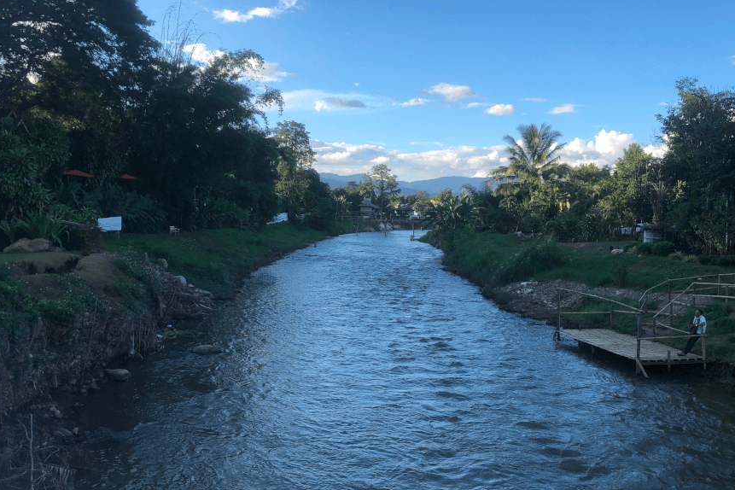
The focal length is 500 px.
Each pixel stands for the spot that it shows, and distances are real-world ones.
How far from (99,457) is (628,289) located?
21.9m

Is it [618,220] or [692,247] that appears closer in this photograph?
[692,247]

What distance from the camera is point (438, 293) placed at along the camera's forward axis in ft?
102

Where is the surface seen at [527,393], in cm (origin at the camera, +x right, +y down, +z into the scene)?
(480, 444, 1492)

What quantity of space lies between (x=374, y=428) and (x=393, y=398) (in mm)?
2005

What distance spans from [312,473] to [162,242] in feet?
73.4

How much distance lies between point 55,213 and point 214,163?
14.0 m

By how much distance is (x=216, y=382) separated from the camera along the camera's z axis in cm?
1556

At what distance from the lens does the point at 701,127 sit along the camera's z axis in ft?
100

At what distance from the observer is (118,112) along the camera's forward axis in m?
31.5

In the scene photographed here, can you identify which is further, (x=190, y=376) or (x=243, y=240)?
(x=243, y=240)

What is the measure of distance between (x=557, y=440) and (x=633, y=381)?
17.8 feet

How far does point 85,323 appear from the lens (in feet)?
48.5

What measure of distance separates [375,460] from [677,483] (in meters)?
6.32

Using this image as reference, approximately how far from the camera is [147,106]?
1284 inches

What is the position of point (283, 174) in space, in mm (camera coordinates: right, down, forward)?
(-12272, -10389, 74989)

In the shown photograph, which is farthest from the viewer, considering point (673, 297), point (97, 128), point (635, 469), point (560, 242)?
point (560, 242)

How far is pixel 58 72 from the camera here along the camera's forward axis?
93.8 ft

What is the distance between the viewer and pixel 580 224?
37.8 metres

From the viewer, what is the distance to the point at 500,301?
2750 centimetres

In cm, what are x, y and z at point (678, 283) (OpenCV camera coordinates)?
(1349, 169, 2129)

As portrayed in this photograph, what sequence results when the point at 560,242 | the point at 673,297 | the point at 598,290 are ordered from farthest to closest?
the point at 560,242, the point at 598,290, the point at 673,297

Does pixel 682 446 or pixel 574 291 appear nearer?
pixel 682 446
